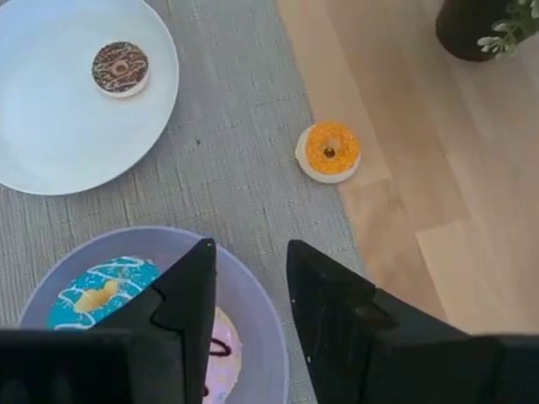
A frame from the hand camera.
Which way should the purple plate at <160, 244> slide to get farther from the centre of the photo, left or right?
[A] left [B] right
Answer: [A]
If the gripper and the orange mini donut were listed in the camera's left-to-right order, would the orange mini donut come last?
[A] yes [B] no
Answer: [A]
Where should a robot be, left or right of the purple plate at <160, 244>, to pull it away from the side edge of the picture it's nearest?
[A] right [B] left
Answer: [A]
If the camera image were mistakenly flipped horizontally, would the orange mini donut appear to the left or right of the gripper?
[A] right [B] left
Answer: [B]
